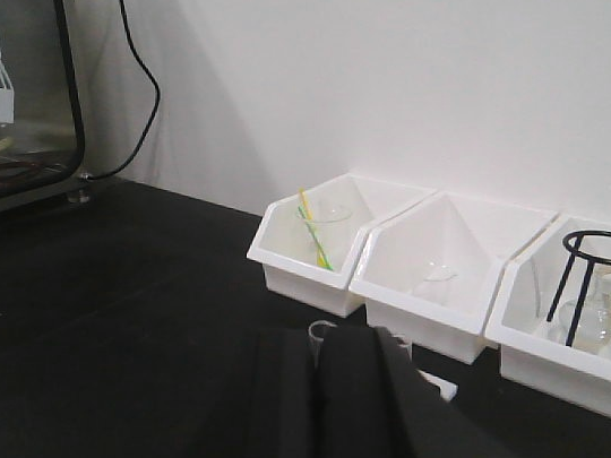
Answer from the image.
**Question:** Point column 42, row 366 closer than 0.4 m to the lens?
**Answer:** Nope

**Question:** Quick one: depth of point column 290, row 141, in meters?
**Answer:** 0.948

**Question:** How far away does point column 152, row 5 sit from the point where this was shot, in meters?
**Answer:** 1.057

